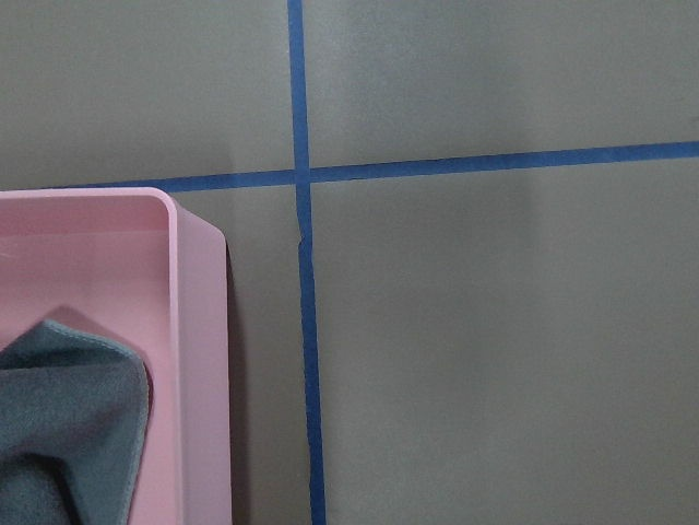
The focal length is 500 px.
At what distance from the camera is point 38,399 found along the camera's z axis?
311 mm

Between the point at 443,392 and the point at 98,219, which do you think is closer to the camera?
the point at 98,219

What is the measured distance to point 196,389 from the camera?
0.902 ft

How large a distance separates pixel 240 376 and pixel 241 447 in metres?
0.049

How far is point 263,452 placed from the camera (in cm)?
34.7

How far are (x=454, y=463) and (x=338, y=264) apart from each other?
0.155m

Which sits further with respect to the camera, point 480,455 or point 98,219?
point 480,455

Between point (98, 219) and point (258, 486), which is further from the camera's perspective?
point (258, 486)

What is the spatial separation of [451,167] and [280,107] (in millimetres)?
126

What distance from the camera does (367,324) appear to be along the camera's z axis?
1.130 ft

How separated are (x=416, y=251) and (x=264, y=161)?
0.122 m

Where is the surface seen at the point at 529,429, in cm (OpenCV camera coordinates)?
(11.8, 11.2, 33.5)

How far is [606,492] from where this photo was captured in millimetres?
330

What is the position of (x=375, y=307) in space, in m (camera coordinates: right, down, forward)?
(0.017, 0.032, 0.345)

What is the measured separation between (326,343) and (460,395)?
0.317 ft

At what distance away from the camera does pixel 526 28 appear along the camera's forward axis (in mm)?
342

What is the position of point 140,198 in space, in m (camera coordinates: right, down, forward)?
(-0.109, -0.032, 0.262)

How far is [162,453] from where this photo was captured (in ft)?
1.159

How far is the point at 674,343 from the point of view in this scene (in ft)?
1.082

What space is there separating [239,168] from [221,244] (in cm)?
5.6

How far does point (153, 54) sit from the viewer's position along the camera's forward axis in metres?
0.361
